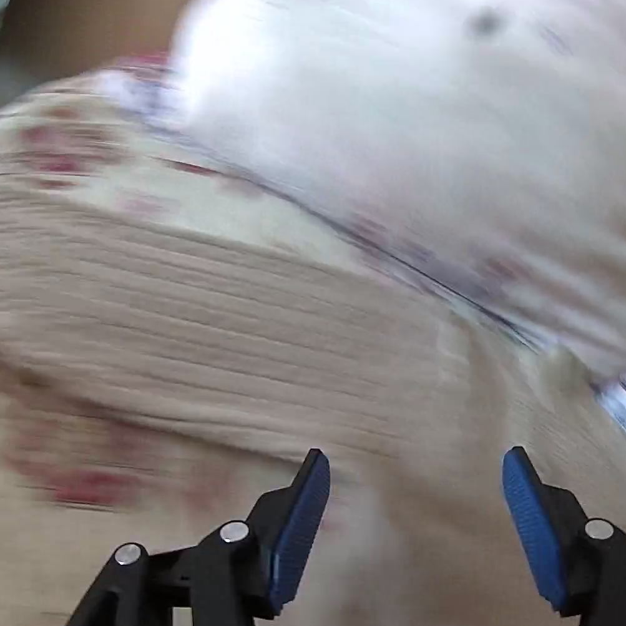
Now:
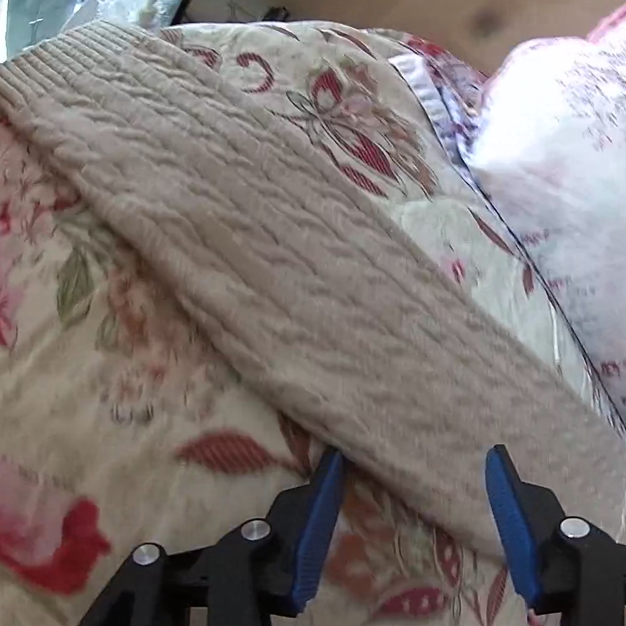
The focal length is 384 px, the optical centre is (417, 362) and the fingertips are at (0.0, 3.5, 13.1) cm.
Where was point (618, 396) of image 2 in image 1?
[401, 250]
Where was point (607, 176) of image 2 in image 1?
[256, 63]
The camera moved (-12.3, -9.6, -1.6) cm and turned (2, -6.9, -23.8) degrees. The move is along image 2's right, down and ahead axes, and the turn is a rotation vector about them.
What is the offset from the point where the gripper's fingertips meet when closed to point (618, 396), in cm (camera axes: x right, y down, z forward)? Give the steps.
In image 1: (401, 250)
Lens distortion: too large to triangulate
Depth by eye ≈ 30.3 cm
Right of the camera ≈ 17.6 cm
Down from the camera ≈ 3.0 cm
From the fingertips = (right, down, depth) − fingertips = (17.6, 3.0, 30.3) − (0.0, 3.5, 13.1) = (17.6, -0.5, 17.2) cm
Is that point where the fingertips would close? no
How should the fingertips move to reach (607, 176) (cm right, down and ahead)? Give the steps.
In image 1: (256, 63)
Lens distortion: too large to triangulate
Depth by eye ≈ 21.2 cm
Right of the camera ≈ 12.7 cm
Down from the camera ≈ -12.4 cm
From the fingertips = (right, down, depth) − fingertips = (12.7, -12.4, 21.2) − (0.0, 3.5, 13.1) = (12.7, -15.9, 8.1) cm
Is that point where the fingertips would close? no
